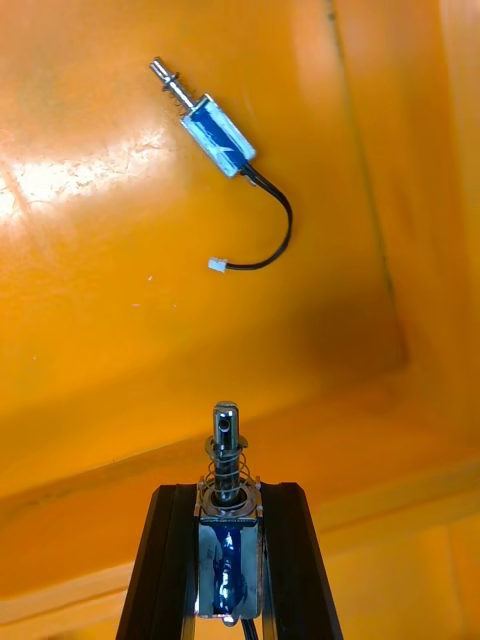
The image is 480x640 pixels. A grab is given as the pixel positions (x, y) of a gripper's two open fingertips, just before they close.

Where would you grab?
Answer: [[197, 181], [262, 119]]

